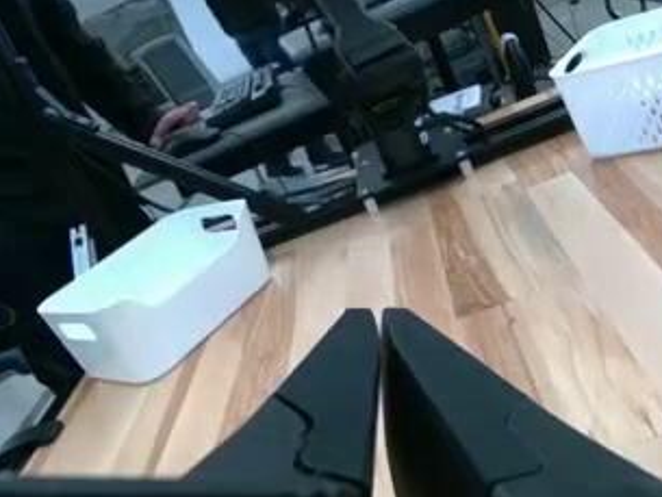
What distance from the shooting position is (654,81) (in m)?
0.557

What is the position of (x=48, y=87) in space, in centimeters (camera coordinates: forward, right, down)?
(79.0, -32.3, -18.4)

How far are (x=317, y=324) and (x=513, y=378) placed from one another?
20.3 cm

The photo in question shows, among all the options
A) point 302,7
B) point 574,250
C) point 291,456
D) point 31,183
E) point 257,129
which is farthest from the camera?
point 257,129

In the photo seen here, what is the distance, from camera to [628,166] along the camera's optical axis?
0.595 metres

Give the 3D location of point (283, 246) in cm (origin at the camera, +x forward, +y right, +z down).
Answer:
(78.3, -5.3, -0.3)

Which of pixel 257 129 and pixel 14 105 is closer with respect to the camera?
pixel 14 105

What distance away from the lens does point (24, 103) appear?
0.734 meters

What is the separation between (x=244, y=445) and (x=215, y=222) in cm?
68.1

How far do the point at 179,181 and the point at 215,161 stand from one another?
0.359 m

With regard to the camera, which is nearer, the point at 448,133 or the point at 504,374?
the point at 504,374

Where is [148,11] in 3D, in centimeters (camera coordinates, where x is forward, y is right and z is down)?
(452.8, -119.8, -155.1)

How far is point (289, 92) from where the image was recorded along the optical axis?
1.229 metres

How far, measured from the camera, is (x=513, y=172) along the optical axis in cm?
69.0

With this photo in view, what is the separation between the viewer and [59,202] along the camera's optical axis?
2.599 ft

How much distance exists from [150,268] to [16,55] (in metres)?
0.268

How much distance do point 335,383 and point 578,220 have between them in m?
0.504

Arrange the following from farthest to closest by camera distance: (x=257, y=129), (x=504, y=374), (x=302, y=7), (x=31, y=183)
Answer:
1. (x=257, y=129)
2. (x=31, y=183)
3. (x=302, y=7)
4. (x=504, y=374)

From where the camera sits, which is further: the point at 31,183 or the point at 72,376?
the point at 31,183

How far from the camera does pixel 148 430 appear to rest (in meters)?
0.529

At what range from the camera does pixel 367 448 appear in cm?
6.6

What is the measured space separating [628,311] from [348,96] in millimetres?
390

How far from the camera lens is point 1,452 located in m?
0.586
